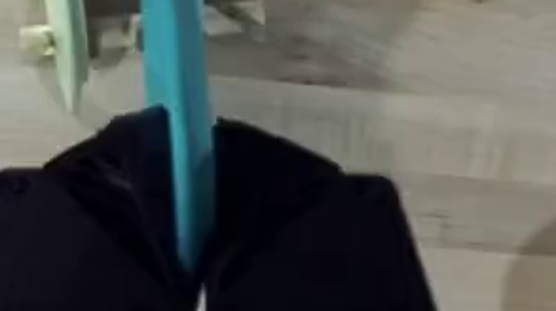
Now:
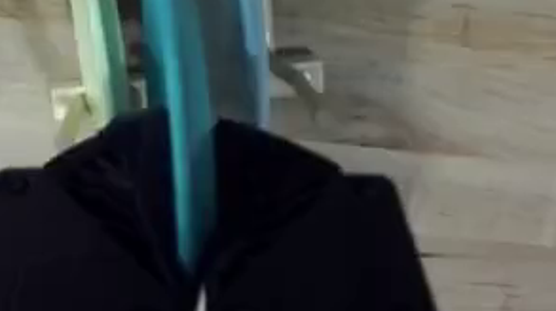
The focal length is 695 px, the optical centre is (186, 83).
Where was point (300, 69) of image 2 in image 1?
[243, 7]
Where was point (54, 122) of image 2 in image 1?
[22, 62]
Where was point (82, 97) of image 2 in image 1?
[47, 35]
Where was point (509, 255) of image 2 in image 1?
[442, 186]
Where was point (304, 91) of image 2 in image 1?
[249, 30]
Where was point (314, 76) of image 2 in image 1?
[257, 15]
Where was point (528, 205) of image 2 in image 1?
[457, 139]
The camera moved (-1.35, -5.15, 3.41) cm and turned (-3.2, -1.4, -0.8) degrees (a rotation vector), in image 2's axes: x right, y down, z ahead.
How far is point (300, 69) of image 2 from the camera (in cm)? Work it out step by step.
In image 1: (243, 7)
Lens distortion: small
With the camera's turn undone = (243, 7) rotated by (3.2, 1.4, 0.8) degrees = (262, -32)
Shift in y = -32 - 69 = -101 px
Pixels from centre = -32 - 83 = -115 px
Depth = (focal length * move down - pixels from centre * move ahead) / shift = (695 * (-5.15) - (-115) * 3.41) / (-101) = (-3579.25 - (-392.15)) / (-101) = -3187.1 / (-101) = 31.6 cm
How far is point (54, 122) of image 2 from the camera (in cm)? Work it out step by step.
In image 1: (22, 62)
Lens distortion: small
With the camera's turn undone = (22, 62) rotated by (3.2, 1.4, 0.8) degrees = (40, 21)
Shift in y = 21 - 122 = -101 px
Pixels from centre = 21 - 83 = -62 px
Depth = (focal length * move down - pixels from centre * move ahead) / shift = (695 * (-5.15) - (-62) * 3.41) / (-101) = (-3579.25 - (-211.42)) / (-101) = -3367.83 / (-101) = 33.3 cm
